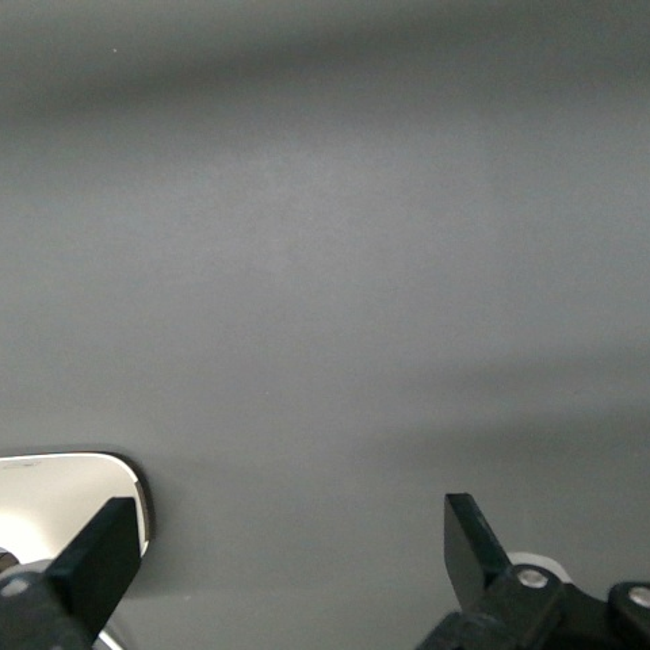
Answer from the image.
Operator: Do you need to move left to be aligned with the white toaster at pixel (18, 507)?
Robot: yes
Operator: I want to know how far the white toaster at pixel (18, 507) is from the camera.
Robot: approx. 454 mm
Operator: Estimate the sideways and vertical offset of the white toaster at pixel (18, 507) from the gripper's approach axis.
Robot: 259 mm to the left, 117 mm down
